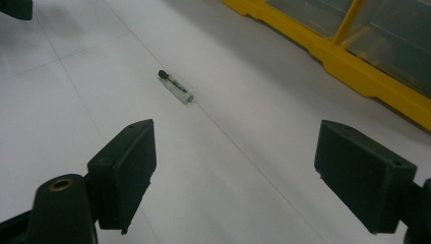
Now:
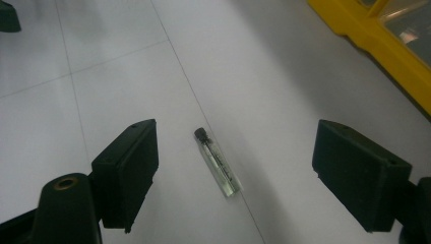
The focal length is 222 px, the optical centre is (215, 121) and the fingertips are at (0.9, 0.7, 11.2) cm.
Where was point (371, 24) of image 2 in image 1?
[257, 2]
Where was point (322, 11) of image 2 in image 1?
[231, 4]
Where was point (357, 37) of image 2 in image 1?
[253, 12]
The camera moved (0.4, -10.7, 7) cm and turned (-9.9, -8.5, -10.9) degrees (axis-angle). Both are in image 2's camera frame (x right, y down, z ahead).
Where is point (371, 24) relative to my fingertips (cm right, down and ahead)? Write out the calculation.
Match in image 1: (257, 2)
Lens distortion: small
Corrected for the turn = (257, 2) rotated by (9.9, 8.5, 10.9) degrees = (330, -45)
Disparity in y = -45 − 24 = -69 px
Pixels from centre = -45 − 121 = -166 px
Depth = (focal length × move down − pixels from centre × move ahead) / disparity = (222 × (-10.7) − (-166) × 7) / (-69) = (-2375.4 − (-1162)) / (-69) = -1213.4 / (-69) = 17.6 cm
Right of the camera ≈ 12.5 cm
Down from the camera ≈ -7.8 cm
Offset = (right, down, depth) − fingertips = (12.5, -7.8, 17.6) − (0.9, 0.7, 11.2) = (11.6, -8.5, 6.4) cm
Between the fingers? no
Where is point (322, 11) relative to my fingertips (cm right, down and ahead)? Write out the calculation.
Match in image 1: (231, 4)
Lens distortion: small
Corrected for the turn = (231, 4) rotated by (9.9, 8.5, 10.9) degrees = (298, -46)
Disparity in y = -46 − 11 = -57 px
Pixels from centre = -46 − 121 = -167 px
Depth = (focal length × move down − pixels from centre × move ahead) / disparity = (222 × (-10.7) − (-167) × 7) / (-57) = (-2375.4 − (-1169)) / (-57) = -1206.4 / (-57) = 21.2 cm
Right of the camera ≈ 10.4 cm
Down from the camera ≈ -10.6 cm
Offset = (right, down, depth) − fingertips = (10.4, -10.6, 21.2) − (0.9, 0.7, 11.2) = (9.5, -11.3, 10.0) cm
Between the fingers? no
